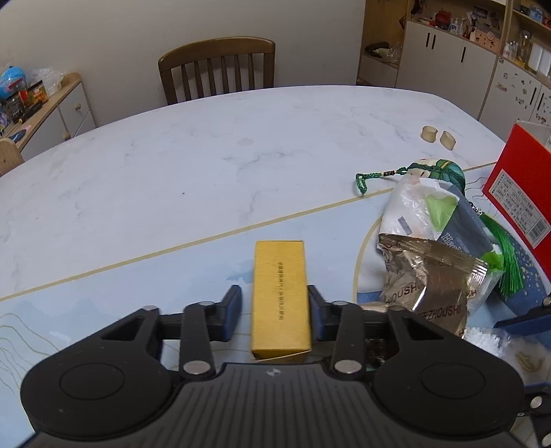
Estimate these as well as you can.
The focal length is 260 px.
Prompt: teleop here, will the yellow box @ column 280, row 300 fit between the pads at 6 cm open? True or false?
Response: True.

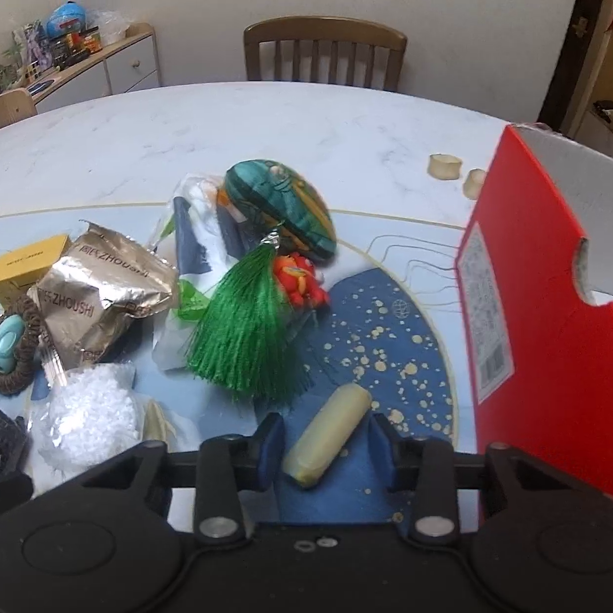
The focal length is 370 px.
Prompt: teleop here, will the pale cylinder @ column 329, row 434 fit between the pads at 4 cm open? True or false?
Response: True.

